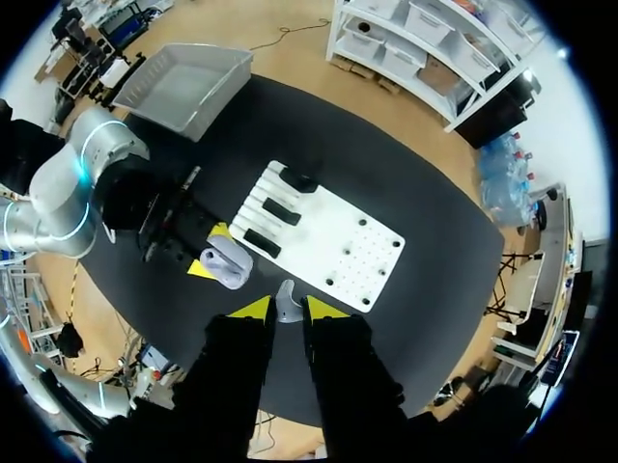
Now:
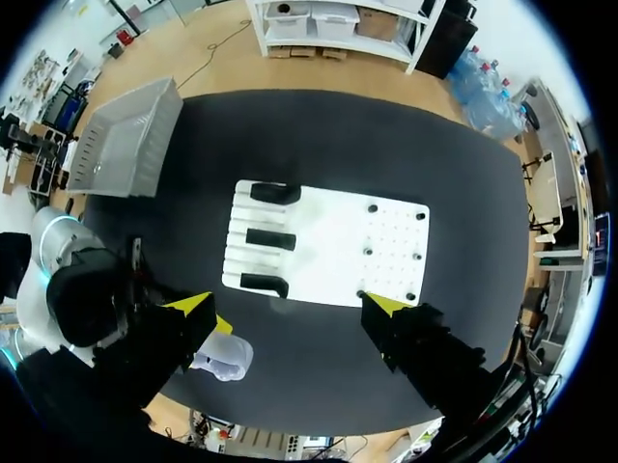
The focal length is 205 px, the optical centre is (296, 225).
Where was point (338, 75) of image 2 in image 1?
[383, 106]
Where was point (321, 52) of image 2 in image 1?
[377, 79]
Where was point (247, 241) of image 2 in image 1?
[263, 207]
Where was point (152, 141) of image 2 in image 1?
[215, 97]
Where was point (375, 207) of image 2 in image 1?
[364, 222]
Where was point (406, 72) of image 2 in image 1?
[444, 129]
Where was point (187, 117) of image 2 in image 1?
[247, 89]
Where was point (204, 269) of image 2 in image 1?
[215, 215]
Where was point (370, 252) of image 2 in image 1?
[348, 252]
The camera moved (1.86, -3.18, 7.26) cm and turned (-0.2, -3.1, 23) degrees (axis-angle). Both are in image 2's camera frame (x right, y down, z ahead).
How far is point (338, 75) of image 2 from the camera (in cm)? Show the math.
Same point in image 1: (383, 106)
Lens distortion: too large to triangulate
Depth by eye ≈ 112.4 cm
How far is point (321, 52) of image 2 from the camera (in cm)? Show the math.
Same point in image 1: (377, 79)
Lens distortion: too large to triangulate
Depth by eye ≈ 115.5 cm
